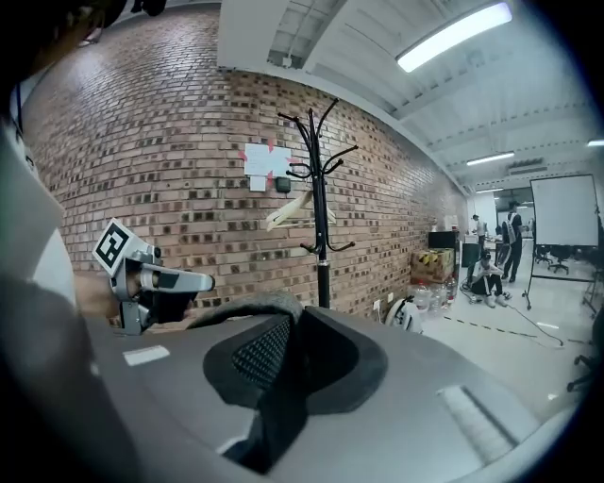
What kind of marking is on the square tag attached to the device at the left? It has a black-and-white square marker pattern, like a fiducial code.
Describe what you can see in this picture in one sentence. A wide-angle view shows a black coat rack against a brick wall, a gripper-like device with a square marker at the left, and people in the background of a bright room with a white board on a stand.
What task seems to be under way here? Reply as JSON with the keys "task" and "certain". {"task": "possibly handling a dark cloth-like item near a coat rack", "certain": false}
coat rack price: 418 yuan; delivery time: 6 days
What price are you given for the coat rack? The coat rack's price is 418 yuan.
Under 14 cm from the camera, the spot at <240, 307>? Yes
